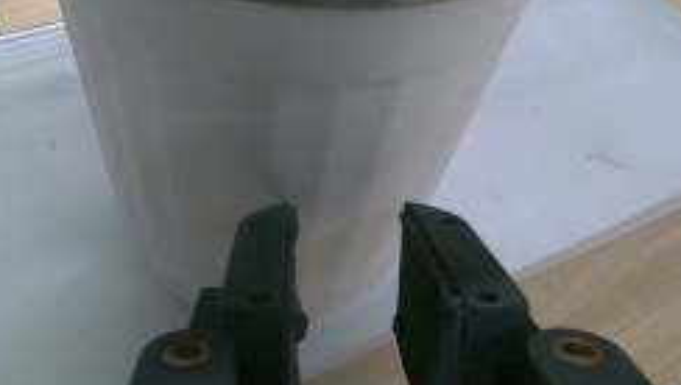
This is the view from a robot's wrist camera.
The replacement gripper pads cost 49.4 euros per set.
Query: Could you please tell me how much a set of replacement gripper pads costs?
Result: A set of replacement gripper pads costs 49.4 euros.
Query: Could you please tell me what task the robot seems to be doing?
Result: Possibly approaching an object to grasp it
Query: How far away from the viewer does the white metal cup @ [300, 62] sit? Answer in a sentence.
Result: Its depth is about 3 inches.
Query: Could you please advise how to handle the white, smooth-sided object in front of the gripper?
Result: Line the fingers up with its sides and close them gently, keeping it upright in case it has something inside.
Query: What depth does the camera see the spot at pixel [478, 380] at? Tell me briefly.
Result: Roughly 3 inches from the viewpoint.
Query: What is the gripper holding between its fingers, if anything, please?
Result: Nothing, as far as can be seen
